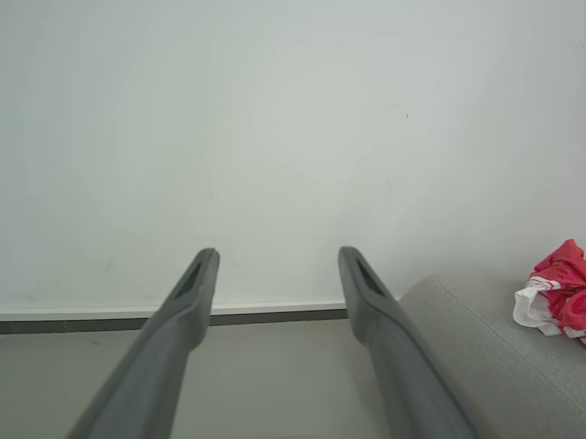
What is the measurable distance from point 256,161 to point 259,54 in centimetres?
19.4

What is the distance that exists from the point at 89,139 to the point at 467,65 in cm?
78.7

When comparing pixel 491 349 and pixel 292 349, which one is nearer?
pixel 491 349

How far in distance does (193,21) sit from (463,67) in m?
0.569

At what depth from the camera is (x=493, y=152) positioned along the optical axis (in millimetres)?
808

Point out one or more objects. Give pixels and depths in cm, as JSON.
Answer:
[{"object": "wall", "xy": [278, 253], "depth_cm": 73.6}]

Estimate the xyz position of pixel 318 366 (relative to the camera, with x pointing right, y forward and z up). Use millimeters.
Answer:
(65, 737, -372)

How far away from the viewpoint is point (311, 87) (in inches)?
23.36

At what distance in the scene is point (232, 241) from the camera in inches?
26.85

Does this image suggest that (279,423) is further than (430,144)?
No

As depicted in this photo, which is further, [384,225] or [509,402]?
[384,225]

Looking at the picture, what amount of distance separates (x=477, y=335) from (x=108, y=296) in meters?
0.743

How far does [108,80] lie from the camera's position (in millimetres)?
477

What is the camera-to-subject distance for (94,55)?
18.02 inches

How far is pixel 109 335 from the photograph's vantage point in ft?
2.175

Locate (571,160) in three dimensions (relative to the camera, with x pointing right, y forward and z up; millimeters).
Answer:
(835, 914, 179)

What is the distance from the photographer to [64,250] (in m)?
0.566

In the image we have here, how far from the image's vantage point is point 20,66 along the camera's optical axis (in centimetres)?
42.8
